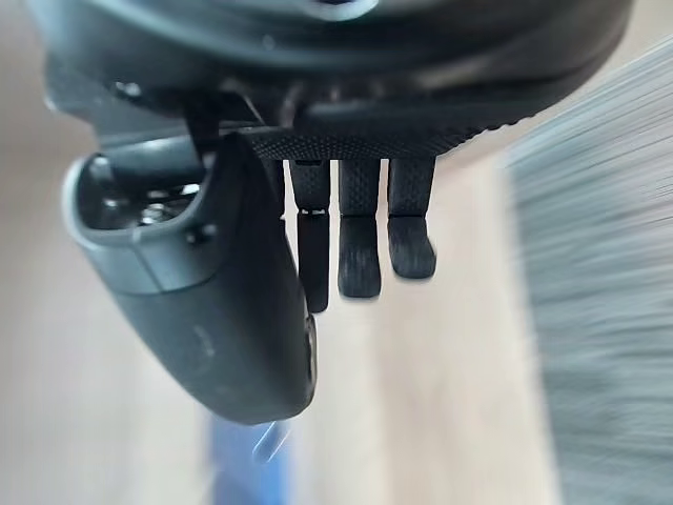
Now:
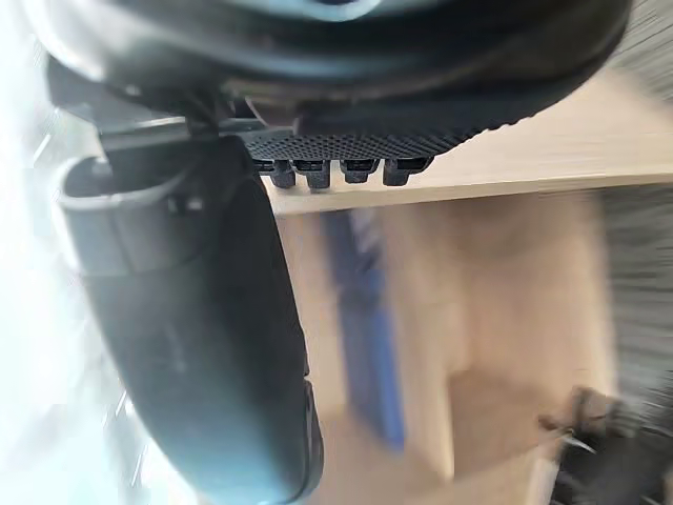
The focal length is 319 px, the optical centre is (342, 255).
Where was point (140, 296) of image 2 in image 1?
moved
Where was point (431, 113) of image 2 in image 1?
on the gripper
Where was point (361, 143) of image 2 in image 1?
on the gripper
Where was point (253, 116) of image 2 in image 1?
on the gripper
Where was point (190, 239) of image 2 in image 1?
on the gripper
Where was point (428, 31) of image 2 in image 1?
on the gripper
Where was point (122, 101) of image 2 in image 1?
on the gripper
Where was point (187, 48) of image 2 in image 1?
on the gripper
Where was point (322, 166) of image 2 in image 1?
on the gripper
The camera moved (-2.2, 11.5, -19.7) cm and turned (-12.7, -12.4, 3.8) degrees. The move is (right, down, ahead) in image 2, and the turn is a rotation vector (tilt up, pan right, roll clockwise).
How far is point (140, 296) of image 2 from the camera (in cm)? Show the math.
Same point in image 1: it moved, so can't triangulate
Estimated depth ~ 4.9 cm
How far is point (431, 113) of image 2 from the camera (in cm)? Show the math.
Same point in image 1: it moves with the camera, so can't triangulate
Estimated depth ~ 5.7 cm
